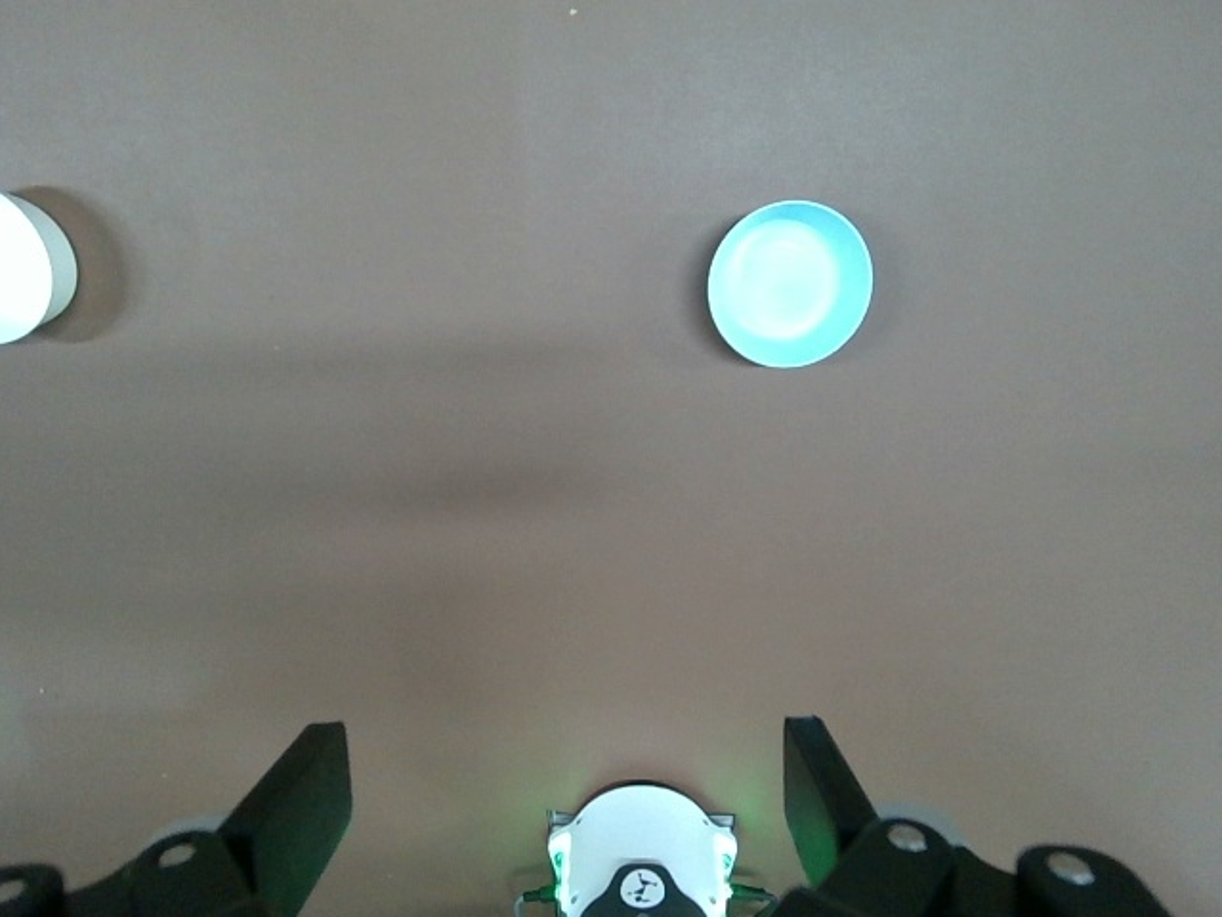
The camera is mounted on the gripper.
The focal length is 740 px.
Please tell me the depth of the blue bowl as seen from the camera. No need to be exact. Reply in plain English. The distance from the camera to the blue bowl is 0.58 m.
Before I do anything, I need to know how wide the blue bowl is. No need to be exact. Reply in plain English. Width-wise, the blue bowl comes in at 0.12 m.
